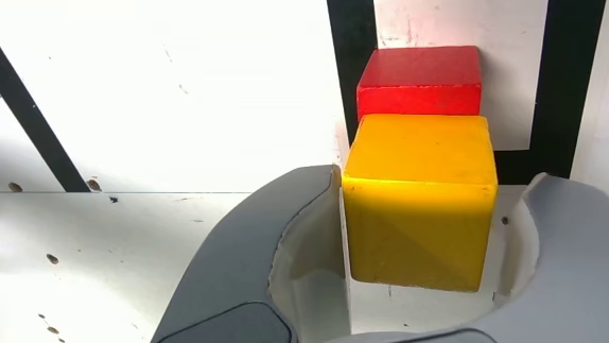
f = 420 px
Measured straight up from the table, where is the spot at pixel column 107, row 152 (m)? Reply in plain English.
The spot at pixel column 107, row 152 is 0.000 m above the table.
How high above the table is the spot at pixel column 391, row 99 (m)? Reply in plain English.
Measured up from the table, the spot at pixel column 391, row 99 is at 0.040 m.
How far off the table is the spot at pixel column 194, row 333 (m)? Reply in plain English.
Relative to the table, the height of the spot at pixel column 194, row 333 is 0.133 m.
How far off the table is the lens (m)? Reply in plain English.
The lens's height over the table is 0.170 m.
